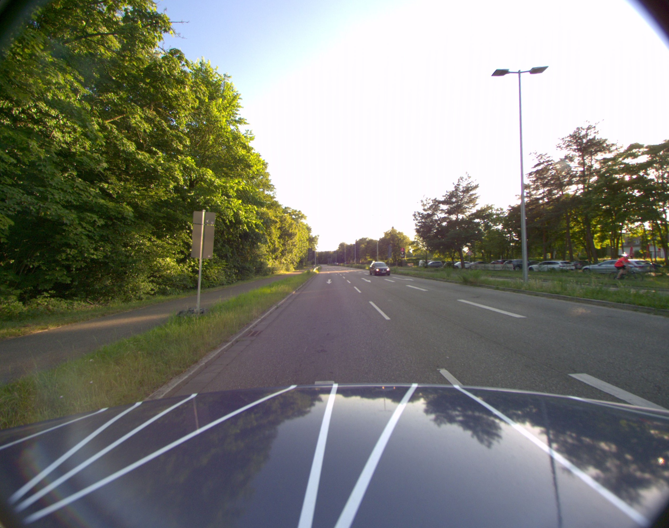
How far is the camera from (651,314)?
5.95m

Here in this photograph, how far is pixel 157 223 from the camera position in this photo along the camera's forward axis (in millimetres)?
10075

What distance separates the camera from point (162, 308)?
8.54 m

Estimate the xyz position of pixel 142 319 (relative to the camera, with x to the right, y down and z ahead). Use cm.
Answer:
(-570, 156, 692)

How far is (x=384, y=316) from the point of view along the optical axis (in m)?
7.22

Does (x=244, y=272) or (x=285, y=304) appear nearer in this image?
(x=285, y=304)

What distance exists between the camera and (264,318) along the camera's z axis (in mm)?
7221

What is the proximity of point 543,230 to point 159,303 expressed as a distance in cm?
5693

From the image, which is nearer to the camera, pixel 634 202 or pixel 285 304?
pixel 285 304

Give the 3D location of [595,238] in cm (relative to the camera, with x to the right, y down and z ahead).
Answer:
(4649, -498, 4206)

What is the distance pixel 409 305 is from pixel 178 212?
11.1 meters

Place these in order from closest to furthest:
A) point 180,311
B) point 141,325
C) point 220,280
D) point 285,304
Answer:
point 141,325, point 180,311, point 285,304, point 220,280

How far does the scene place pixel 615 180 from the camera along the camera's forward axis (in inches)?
1145

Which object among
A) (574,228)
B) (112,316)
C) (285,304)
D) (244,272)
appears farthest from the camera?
(574,228)

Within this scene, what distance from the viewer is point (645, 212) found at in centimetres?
2731

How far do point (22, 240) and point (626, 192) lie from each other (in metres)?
52.8

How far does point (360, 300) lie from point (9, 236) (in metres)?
11.2

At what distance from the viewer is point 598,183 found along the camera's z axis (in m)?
30.1

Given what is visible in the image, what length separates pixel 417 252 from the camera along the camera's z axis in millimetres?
54410

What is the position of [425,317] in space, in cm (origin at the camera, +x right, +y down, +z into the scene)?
(264, 149, 690)

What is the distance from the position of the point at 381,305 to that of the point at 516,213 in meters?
50.3

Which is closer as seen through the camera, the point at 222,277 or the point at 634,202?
the point at 222,277

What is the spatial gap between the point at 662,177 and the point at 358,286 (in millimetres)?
37486
